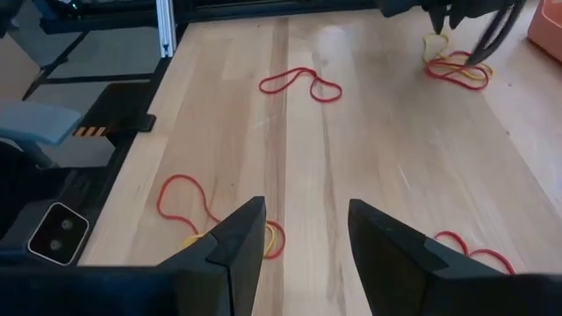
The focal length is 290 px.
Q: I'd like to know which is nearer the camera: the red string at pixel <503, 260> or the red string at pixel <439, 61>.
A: The red string at pixel <503, 260>.
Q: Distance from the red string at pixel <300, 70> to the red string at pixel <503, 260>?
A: 30.7 cm.
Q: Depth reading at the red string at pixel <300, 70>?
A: 39.7 cm.
